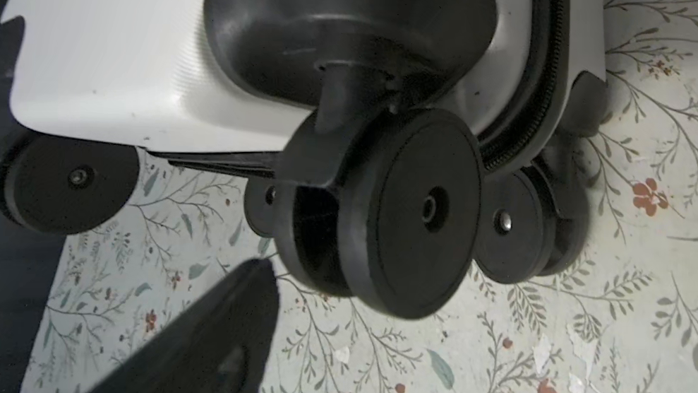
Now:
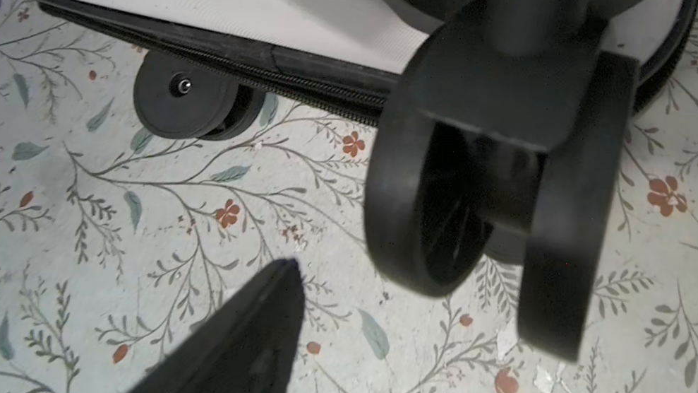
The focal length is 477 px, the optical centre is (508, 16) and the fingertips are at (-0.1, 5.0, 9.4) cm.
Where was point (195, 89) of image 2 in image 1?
[279, 195]
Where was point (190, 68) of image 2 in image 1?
[267, 181]
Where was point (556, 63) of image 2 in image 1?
[343, 134]
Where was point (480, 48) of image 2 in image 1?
[308, 132]
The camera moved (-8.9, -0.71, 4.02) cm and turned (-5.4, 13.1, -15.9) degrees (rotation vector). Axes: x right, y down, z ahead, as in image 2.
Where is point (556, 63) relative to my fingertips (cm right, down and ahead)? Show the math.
Match in image 1: (343, 134)
Lens distortion: small
With the camera's turn undone = (343, 134) rotated by (5.4, -13.1, 15.9) degrees = (189, 28)
Parallax in x = 189 − 556 = -367 px
Pixels from centre = 189 − 508 = -319 px
Depth = (focal length × move right − pixels from centre × move ahead) ÷ parallax = (477 × (-8.9) − (-319) × 4.02) ÷ (-367) = (-4245.3 − (-1282.38)) ÷ (-367) = -2962.92 ÷ (-367) = 8.1 cm
Right of the camera = (x − centre x) × depth ÷ focal length = (556 − 508) × 8.1 ÷ 477 = 0.8 cm
Down from the camera = (y − centre y) × depth ÷ focal length = (63 − 16) × 8.1 ÷ 477 = 0.8 cm
From the fingertips = (right, down, depth) − fingertips = (0.8, 0.8, 8.1) − (-0.1, 5.0, 9.4) = (0.9, -4.2, -1.3) cm
Would the fingertips close on that exact spot? no
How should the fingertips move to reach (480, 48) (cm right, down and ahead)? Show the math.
Match in image 1: (308, 132)
Lens distortion: small
With the camera's turn undone = (308, 132) rotated by (5.4, -13.1, 15.9) degrees = (146, 16)
Parallax in x = 146 − 480 = -334 px
Pixels from centre = 146 − 508 = -362 px
Depth = (focal length × move right − pixels from centre × move ahead) ÷ parallax = (477 × (-8.9) − (-362) × 4.02) ÷ (-334) = (-4245.3 − (-1455.24)) ÷ (-334) = -2790.06 ÷ (-334) = 8.4 cm
Right of the camera = (x − centre x) × depth ÷ focal length = (480 − 508) × 8.4 ÷ 477 = -0.5 cm
Down from the camera = (y − centre y) × depth ÷ focal length = (48 − 16) × 8.4 ÷ 477 = 0.6 cm
From the fingertips = (right, down, depth) − fingertips = (-0.5, 0.6, 8.4) − (-0.1, 5.0, 9.4) = (-0.4, -4.4, -1.0) cm
Would the fingertips close on that exact spot? no
